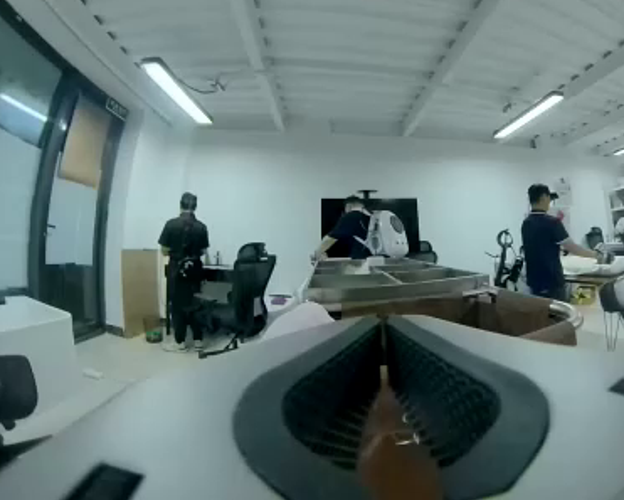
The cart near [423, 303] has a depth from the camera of 0.53 m.
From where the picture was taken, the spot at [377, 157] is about 3.54 m away.
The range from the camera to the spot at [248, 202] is 3.65 m.
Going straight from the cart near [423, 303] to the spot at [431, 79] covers 2.77 m.
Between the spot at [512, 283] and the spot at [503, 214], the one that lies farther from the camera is the spot at [503, 214].
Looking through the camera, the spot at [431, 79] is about 2.17 m away.
